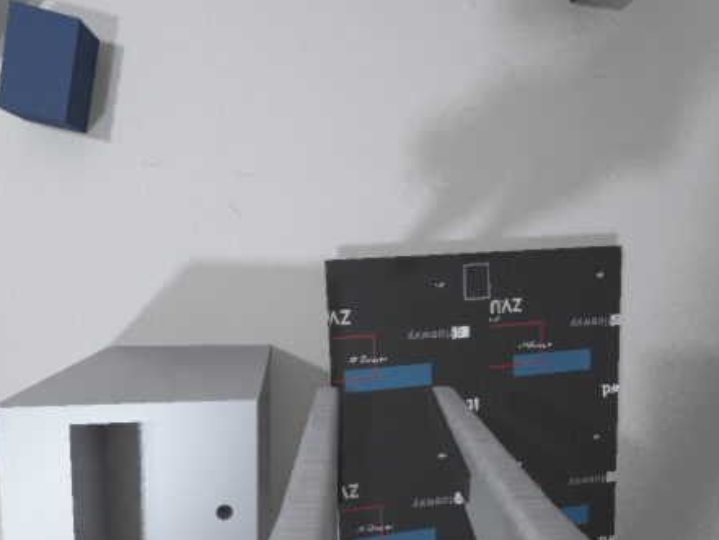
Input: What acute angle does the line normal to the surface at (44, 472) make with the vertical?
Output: 0°
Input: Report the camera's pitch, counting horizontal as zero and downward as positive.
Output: 80°
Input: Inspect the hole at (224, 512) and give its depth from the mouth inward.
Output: 0.5 cm
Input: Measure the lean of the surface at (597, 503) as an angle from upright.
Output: 90°
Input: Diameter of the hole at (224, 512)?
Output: 0.5 cm
